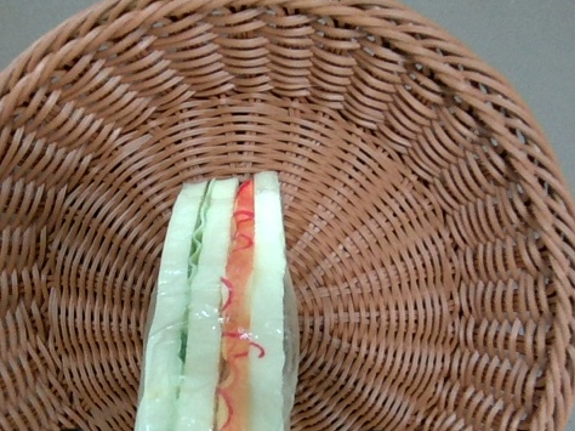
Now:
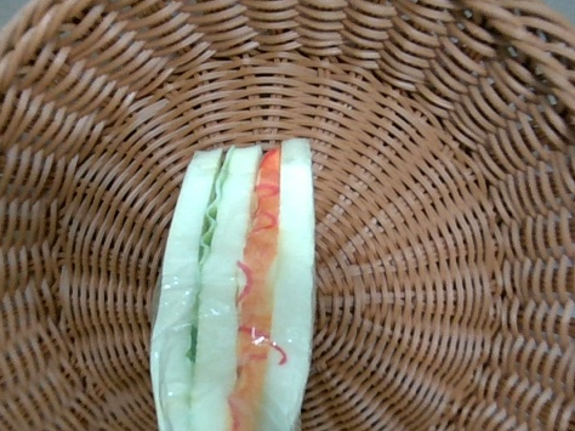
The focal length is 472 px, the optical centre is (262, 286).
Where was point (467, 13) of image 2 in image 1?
[418, 66]
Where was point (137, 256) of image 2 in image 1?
[122, 279]
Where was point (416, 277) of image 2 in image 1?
[380, 298]
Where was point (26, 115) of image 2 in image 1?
[19, 151]
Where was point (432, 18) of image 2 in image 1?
[387, 69]
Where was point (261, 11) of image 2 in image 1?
[236, 59]
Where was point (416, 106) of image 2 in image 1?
[378, 142]
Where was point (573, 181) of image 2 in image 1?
[514, 213]
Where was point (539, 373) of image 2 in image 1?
[492, 385]
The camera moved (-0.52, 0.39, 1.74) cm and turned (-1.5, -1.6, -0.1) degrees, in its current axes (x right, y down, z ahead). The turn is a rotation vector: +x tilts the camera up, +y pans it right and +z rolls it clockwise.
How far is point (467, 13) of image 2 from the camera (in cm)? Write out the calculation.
Same point in image 1: (418, 66)
Lens distortion: small
With the camera's turn undone = (418, 66) rotated by (1.5, 1.6, 0.1) degrees = (435, 49)
Disparity in y = 49 - 13 = 36 px
Pixels from centre = 49 - 286 = -237 px
Depth = (focal length * move down - pixels from centre * move ahead) / disparity = (472 * 0.39 - (-237) * 1.74) / 36 = (184.08 - (-412.38)) / 36 = 596.46 / 36 = 16.6 cm
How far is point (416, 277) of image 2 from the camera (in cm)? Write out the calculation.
Same point in image 1: (380, 298)
Lens distortion: small
With the camera's turn undone = (380, 298) rotated by (1.5, 1.6, 0.1) degrees = (394, 286)
Disparity in x = 394 - 416 = -22 px
Pixels from centre = 394 - 262 = 132 px
Depth = (focal length * move right - pixels from centre * move ahead) / disparity = (472 * (-0.52) - 132 * 1.74) / (-22) = (-245.44 - 229.68) / (-22) = -475.12 / (-22) = 21.6 cm
